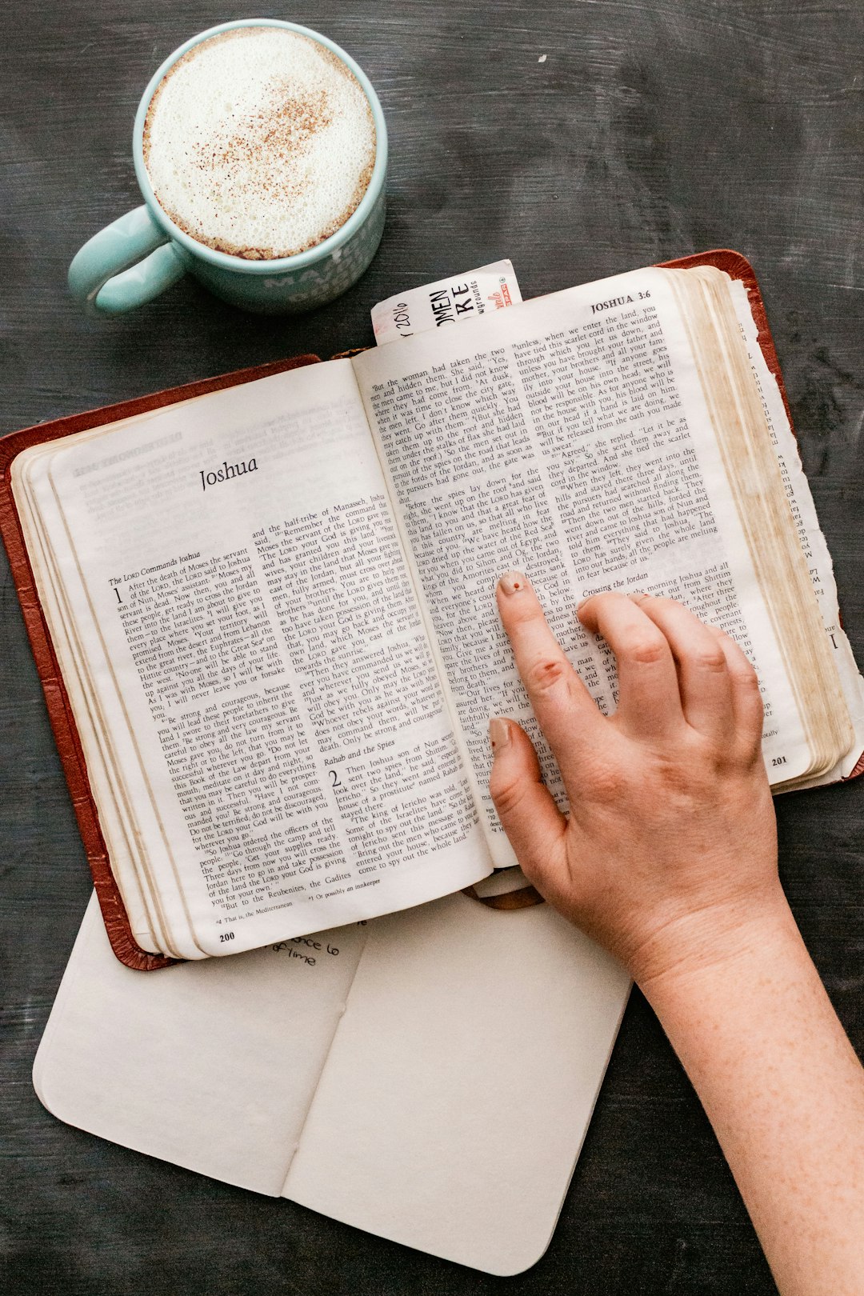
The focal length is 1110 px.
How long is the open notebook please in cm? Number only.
23.8
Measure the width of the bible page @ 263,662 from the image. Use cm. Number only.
13.3
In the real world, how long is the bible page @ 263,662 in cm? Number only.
21.7
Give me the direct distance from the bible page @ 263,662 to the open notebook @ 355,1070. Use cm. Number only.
17.9
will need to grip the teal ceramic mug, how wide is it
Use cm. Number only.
11.7
